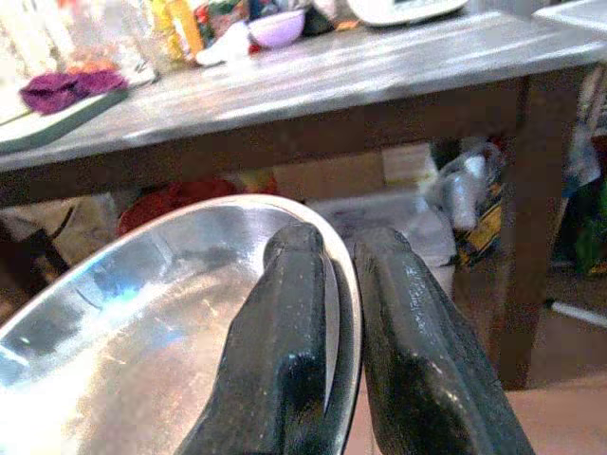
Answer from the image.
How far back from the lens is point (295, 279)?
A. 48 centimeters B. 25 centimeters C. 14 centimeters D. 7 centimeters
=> D
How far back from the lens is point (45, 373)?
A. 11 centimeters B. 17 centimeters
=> B
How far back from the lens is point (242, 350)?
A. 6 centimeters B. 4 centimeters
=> A
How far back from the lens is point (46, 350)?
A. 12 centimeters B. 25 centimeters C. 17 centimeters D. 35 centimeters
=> C
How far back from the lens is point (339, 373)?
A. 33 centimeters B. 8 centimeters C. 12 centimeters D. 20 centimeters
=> B
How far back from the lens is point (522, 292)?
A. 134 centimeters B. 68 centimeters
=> B
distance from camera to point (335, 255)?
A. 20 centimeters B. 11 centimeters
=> B
